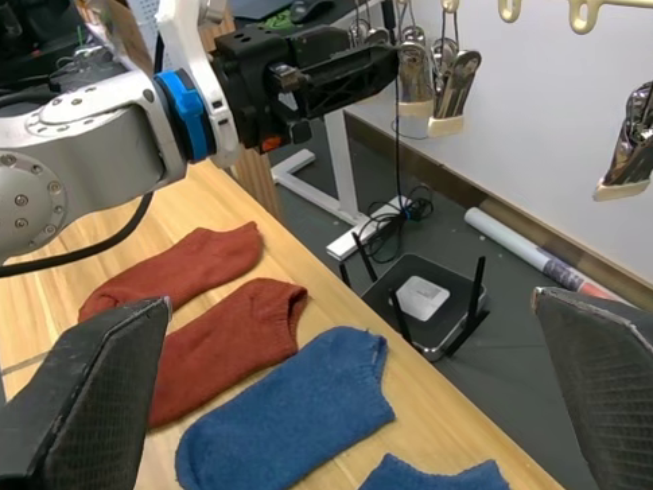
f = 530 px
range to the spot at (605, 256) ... 119 cm
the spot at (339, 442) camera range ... 37 cm
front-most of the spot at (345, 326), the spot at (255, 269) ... the spot at (345, 326)
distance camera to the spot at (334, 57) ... 29 cm
